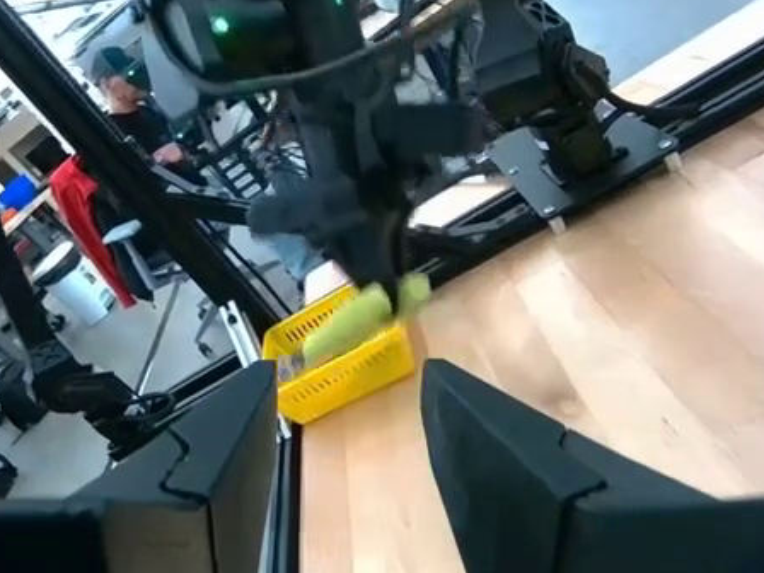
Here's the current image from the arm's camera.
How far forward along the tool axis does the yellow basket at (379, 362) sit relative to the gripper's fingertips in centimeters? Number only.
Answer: 34.0
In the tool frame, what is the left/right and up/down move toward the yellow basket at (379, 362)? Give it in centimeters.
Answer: right by 5.6, then down by 17.7
